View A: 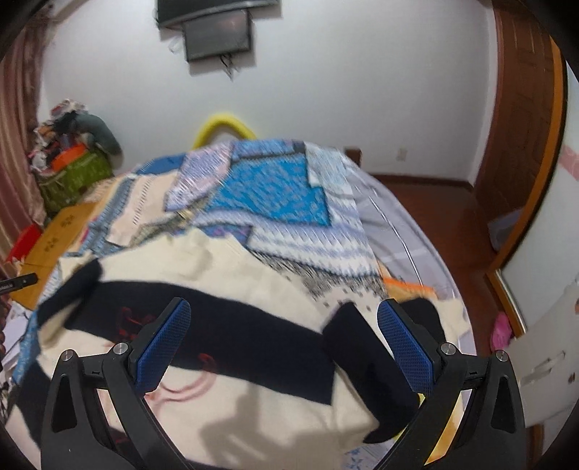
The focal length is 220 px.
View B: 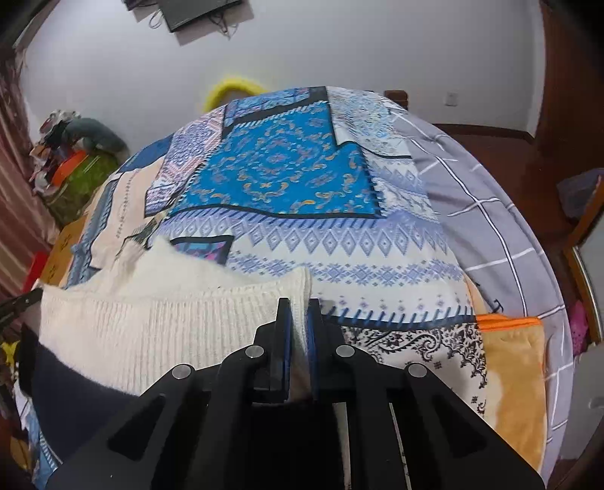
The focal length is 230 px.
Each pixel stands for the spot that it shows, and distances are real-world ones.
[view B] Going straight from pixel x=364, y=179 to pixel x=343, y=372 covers 0.225 metres.
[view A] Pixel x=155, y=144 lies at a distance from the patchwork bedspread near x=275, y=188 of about 1.316 metres.
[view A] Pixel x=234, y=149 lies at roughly 0.653 metres from the camera.
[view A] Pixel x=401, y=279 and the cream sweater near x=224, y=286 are 0.319 metres apart.
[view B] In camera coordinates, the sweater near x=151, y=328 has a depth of 0.130 metres.
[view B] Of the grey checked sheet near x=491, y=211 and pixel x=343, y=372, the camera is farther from the grey checked sheet near x=491, y=211.
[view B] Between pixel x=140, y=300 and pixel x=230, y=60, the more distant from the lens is pixel x=230, y=60.
